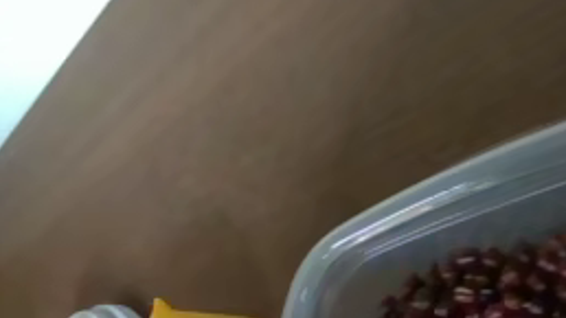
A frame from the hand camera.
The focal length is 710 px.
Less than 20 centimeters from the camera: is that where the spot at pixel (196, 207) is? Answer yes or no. No
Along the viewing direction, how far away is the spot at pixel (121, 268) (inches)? 19.9 inches
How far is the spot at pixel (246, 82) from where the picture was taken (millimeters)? 404 millimeters
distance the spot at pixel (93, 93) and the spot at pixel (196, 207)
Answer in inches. 8.6 inches
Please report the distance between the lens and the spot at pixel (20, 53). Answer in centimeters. 64.6 centimeters
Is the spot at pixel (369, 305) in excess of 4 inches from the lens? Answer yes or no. Yes
